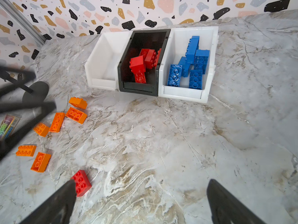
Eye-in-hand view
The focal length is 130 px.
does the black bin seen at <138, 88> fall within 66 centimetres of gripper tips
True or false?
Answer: True
